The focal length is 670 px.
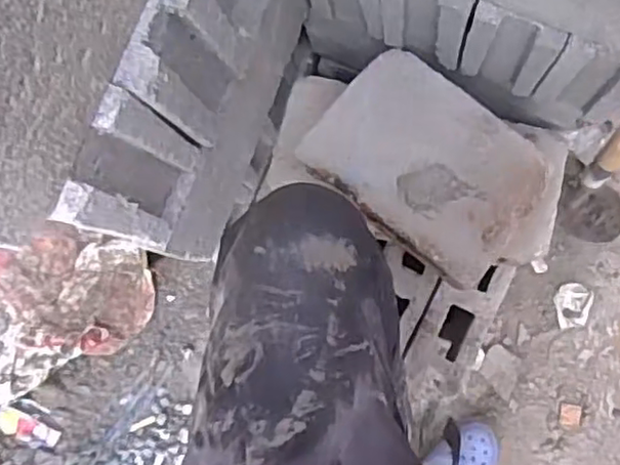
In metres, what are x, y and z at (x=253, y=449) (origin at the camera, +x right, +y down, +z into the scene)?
(-0.036, 0.154, 0.499)

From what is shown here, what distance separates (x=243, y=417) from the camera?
510 mm

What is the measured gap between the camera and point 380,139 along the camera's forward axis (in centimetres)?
80.7

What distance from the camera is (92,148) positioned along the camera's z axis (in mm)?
478

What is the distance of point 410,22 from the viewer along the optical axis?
2.447 ft

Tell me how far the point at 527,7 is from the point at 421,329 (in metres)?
0.526

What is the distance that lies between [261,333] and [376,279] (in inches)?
5.01

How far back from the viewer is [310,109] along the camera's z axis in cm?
92.4

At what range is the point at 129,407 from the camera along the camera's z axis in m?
1.369

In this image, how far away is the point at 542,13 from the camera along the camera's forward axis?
612 mm

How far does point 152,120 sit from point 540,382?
107.9 cm

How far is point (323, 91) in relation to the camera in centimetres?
92.3

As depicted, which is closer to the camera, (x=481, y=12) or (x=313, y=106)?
(x=481, y=12)

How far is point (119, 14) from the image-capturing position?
1.450 ft

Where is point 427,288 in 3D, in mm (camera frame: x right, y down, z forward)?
(183, 84, 996)

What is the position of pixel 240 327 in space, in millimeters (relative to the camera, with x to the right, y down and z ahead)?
(-49, 73, 541)

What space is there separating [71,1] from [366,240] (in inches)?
11.93

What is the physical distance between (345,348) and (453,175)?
32.9cm

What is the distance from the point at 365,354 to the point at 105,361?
36.28 inches
